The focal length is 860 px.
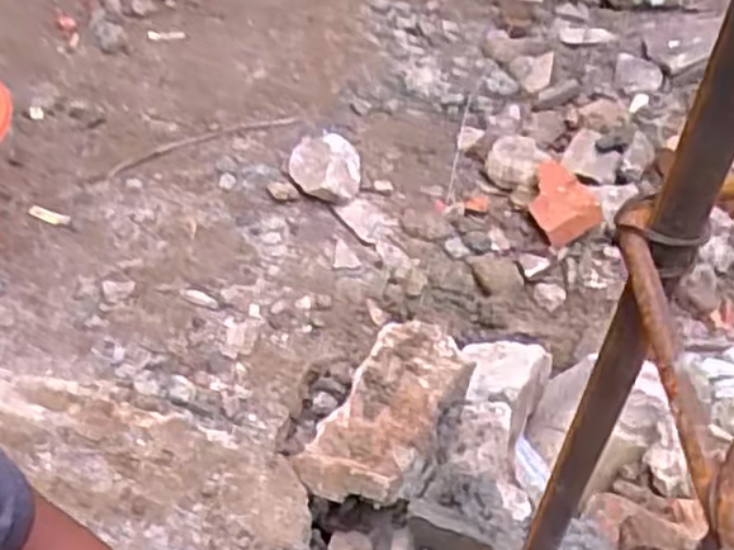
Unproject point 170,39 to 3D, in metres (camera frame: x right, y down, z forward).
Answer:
(-0.301, -0.360, 1.310)

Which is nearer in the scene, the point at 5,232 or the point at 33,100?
the point at 5,232

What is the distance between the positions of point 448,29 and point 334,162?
423mm

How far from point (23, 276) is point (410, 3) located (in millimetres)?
768

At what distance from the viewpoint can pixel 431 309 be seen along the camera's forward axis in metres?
1.040

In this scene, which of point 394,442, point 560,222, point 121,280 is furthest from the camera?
point 560,222

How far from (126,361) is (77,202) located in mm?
246

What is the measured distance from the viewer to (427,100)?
127.8 cm

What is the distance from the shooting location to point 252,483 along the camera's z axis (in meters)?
0.790

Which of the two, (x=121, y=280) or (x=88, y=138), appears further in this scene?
(x=88, y=138)

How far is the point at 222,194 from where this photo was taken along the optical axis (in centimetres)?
110.2

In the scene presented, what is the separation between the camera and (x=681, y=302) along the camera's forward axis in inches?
40.65

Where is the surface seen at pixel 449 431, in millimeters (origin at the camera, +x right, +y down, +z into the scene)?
(84, 159, 877)

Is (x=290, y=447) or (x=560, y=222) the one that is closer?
(x=290, y=447)

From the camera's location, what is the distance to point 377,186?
1.149m

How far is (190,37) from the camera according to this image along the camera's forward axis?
4.353ft

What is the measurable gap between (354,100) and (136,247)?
41.8 centimetres

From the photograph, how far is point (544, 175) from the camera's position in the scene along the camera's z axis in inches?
44.36

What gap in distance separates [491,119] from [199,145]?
1.381 feet

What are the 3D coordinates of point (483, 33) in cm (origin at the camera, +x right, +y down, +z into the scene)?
(18.7, -38.8, 138.8)

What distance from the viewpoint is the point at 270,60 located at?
1277 millimetres

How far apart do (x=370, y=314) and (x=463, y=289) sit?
0.413ft

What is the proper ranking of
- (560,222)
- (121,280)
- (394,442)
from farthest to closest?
(560,222) → (121,280) → (394,442)
